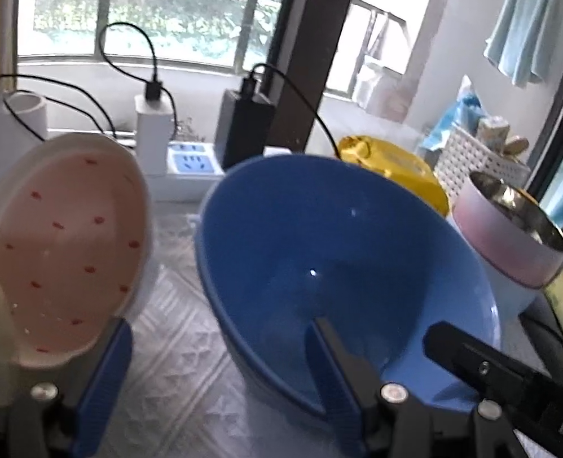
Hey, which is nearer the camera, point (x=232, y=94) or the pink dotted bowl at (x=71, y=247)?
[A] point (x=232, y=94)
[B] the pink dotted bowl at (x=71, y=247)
[B]
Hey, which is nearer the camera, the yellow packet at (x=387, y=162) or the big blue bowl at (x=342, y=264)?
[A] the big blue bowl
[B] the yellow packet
[A]
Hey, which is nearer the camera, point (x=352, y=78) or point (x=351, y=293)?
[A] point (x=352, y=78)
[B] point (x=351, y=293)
[B]
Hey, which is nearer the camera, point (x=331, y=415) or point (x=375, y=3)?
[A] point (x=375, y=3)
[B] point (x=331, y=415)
[B]
